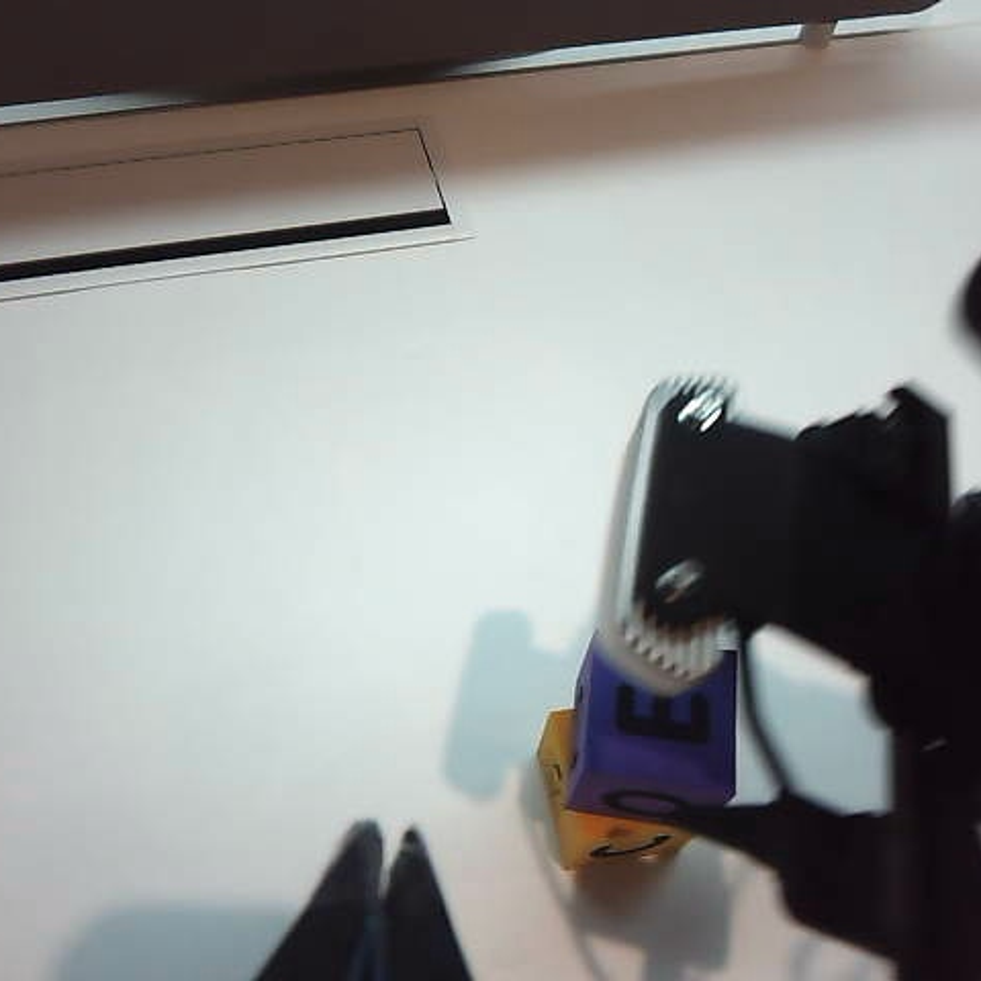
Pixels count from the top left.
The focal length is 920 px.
The gap from the gripper tips to the purple block at (x=650, y=751) is around 23.1 cm.
